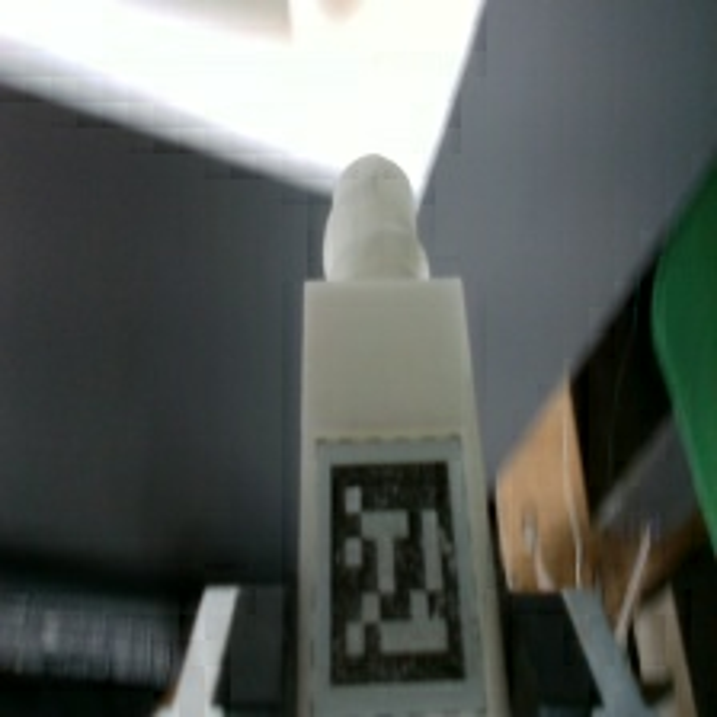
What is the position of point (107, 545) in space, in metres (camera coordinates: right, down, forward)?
(-0.259, 0.110, 0.514)

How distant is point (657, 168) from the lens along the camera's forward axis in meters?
0.265

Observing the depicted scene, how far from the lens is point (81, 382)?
13.92 inches

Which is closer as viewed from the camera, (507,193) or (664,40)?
(664,40)

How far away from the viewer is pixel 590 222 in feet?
0.934

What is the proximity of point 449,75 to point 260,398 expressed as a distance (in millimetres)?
204

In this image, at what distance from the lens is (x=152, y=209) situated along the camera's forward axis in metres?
0.269

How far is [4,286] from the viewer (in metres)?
0.298

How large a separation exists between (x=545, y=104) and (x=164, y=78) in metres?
0.176

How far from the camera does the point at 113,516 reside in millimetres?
478

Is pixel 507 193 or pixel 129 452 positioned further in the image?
pixel 129 452

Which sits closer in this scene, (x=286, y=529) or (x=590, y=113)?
(x=590, y=113)

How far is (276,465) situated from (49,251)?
0.658 feet

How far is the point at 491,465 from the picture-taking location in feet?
1.465

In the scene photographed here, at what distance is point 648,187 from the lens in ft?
0.893

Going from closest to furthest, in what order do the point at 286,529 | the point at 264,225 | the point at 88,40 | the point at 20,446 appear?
1. the point at 88,40
2. the point at 264,225
3. the point at 20,446
4. the point at 286,529

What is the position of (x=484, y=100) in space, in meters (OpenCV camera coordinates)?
(0.057, -0.067, 0.239)

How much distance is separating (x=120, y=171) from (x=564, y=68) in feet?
0.709

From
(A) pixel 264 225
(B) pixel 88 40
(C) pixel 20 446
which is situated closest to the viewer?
(B) pixel 88 40

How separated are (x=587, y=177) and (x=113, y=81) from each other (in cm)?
23.3

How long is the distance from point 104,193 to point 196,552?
12.55 inches

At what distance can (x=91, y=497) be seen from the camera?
0.453 meters

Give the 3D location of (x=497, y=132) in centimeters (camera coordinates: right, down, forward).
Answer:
(6.6, -6.1, 24.9)
